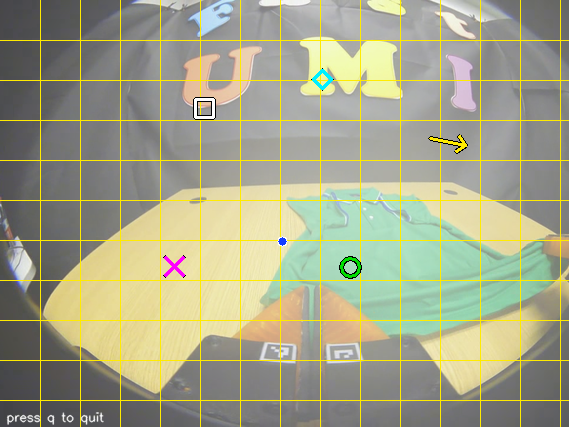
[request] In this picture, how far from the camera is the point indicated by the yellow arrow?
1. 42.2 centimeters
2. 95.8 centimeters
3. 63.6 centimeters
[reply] 1. 42.2 centimeters
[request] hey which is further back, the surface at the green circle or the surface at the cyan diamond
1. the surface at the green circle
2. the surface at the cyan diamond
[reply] 2. the surface at the cyan diamond
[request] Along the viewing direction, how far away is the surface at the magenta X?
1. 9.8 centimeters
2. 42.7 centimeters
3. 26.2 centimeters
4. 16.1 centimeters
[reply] 3. 26.2 centimeters
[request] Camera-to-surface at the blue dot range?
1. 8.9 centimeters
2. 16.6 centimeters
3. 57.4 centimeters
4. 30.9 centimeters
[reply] 4. 30.9 centimeters
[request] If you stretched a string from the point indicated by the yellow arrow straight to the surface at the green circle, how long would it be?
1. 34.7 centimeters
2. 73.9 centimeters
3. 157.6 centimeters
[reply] 2. 73.9 centimeters
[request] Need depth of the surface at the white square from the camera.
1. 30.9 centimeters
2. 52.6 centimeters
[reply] 2. 52.6 centimeters
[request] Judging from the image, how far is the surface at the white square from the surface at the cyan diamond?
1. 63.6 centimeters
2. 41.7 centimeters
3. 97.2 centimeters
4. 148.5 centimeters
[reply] 2. 41.7 centimeters
